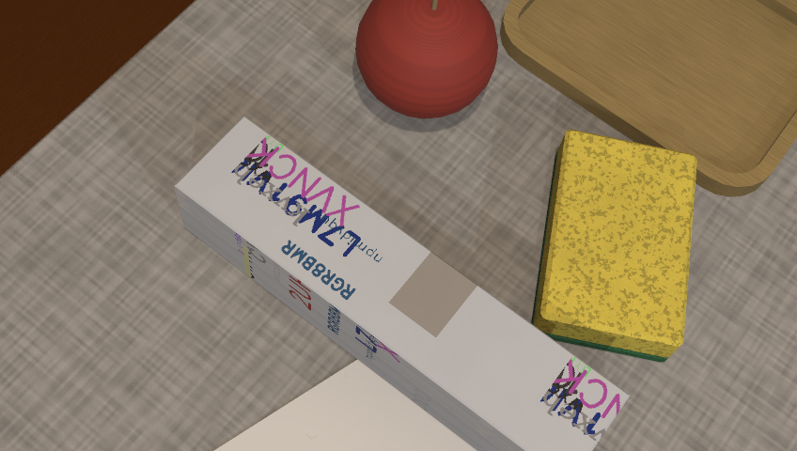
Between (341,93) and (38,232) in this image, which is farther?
(341,93)

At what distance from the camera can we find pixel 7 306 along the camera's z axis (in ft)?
1.542

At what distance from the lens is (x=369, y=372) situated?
46.9 centimetres

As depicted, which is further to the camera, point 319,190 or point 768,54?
point 768,54

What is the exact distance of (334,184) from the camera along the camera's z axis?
0.459m

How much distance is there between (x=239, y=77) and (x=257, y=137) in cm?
7.6

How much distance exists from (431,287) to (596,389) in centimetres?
7.9

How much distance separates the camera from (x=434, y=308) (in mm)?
438

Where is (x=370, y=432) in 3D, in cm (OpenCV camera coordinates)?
(-1.2, 9.0, 45.8)

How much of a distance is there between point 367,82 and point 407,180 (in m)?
0.051

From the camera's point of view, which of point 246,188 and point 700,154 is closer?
point 246,188

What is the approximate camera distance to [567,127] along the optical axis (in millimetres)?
533

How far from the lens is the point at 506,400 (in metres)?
0.424

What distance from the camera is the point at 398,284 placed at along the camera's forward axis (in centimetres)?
44.2

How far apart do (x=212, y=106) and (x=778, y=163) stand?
11.04 inches

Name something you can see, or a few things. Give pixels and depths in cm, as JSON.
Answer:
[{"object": "box", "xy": [392, 300], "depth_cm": 43.8}]

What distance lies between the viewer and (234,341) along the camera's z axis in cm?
47.2

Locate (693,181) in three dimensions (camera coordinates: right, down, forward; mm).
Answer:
(138, -20, 496)
